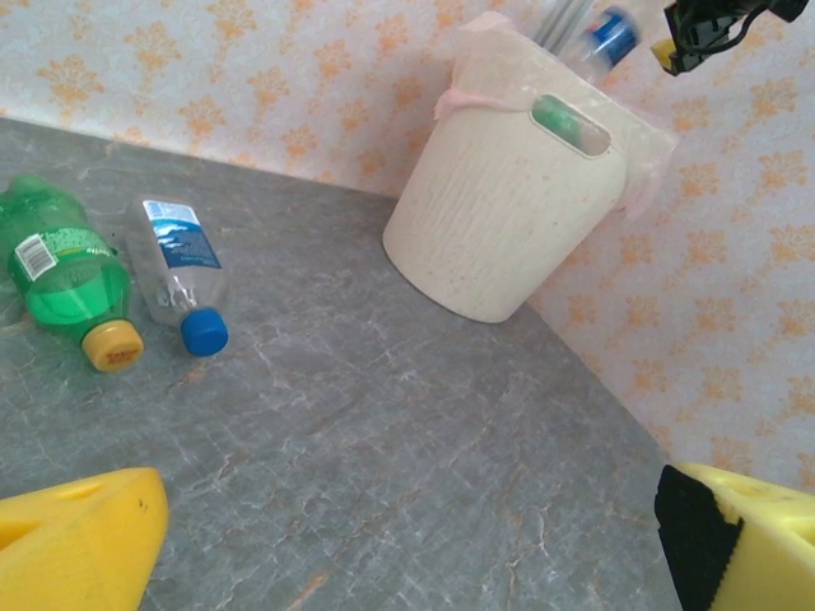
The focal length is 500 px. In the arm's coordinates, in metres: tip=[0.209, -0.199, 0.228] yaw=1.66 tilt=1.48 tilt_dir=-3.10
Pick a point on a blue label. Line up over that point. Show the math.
Blue label: at (176, 228)
Going straight down, the gripper lands: below the picture
Error right in the picture ≈ -0.122 m
Error up in the picture ≈ 0.303 m
Picture right, in the arm's axes = (cos(yaw), sin(yaw)) = (cos(1.66), sin(1.66)) = (-0.089, 0.996)
Picture up, in the arm's axes = (-sin(yaw), cos(yaw)) = (-0.996, -0.089)
Move = error right × picture right + error up × picture up = -0.122 × (-0.089, 0.996) + 0.303 × (-0.996, -0.089) = (-0.291, -0.148) m
Target = tip + move = (0.209, -0.199) + (-0.291, -0.148) = (-0.082, -0.347) m
Distance to move = √((-0.291)² + (-0.148)²) = 0.326 m
Lined up before moving (within 0.02 m)? 0.326 ≥ 0.02, so no
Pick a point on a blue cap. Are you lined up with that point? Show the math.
Blue cap: at (205, 336)
Going straight down, the gripper lands: below the picture
Error right in the picture ≈ -0.062 m
Error up in the picture ≈ 0.222 m
Picture right, in the arm's axes = (cos(yaw), sin(yaw)) = (cos(1.66), sin(1.66)) = (-0.089, 0.996)
Picture up, in the arm's axes = (-sin(yaw), cos(yaw)) = (-0.996, -0.089)
Move = error right × picture right + error up × picture up = -0.062 × (-0.089, 0.996) + 0.222 × (-0.996, -0.089) = (-0.216, -0.082) m
Target = tip + move = (0.209, -0.199) + (-0.216, -0.082) = (-0.007, -0.281) m
Distance to move = √((-0.216)² + (-0.082)²) = 0.231 m
Lined up (within 0.02 m)? 0.231 ≥ 0.02, so no
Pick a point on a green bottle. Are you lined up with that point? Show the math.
Green bottle: at (69, 276)
Going straight down, the gripper lands: below the picture
Error right in the picture ≈ -0.150 m
Error up in the picture ≈ 0.208 m
Picture right, in the arm's axes = (cos(yaw), sin(yaw)) = (cos(1.66), sin(1.66)) = (-0.089, 0.996)
Picture up, in the arm's axes = (-sin(yaw), cos(yaw)) = (-0.996, -0.089)
Move = error right × picture right + error up × picture up = -0.150 × (-0.089, 0.996) + 0.208 × (-0.996, -0.089) = (-0.194, -0.168) m
Target = tip + move = (0.209, -0.199) + (-0.194, -0.168) = (0.015, -0.367) m
Distance to move = √((-0.194)² + (-0.168)²) = 0.257 m
Lined up (within 0.02 m)? 0.257 ≥ 0.02, so no
